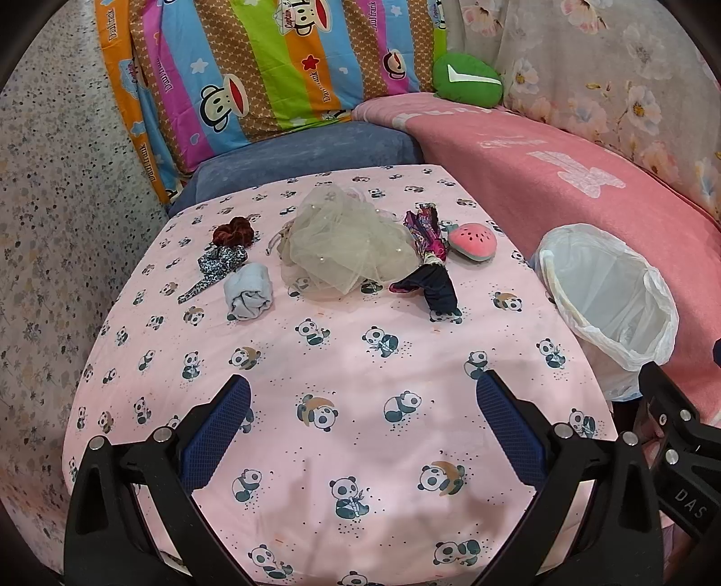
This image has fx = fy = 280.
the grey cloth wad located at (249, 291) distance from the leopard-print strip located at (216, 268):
4.7 in
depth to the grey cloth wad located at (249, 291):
11.1 in
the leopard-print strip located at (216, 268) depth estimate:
14.1 in
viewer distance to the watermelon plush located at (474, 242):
12.1 in
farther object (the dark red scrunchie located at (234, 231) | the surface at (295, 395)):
the dark red scrunchie located at (234, 231)
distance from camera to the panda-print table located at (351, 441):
7.9 in
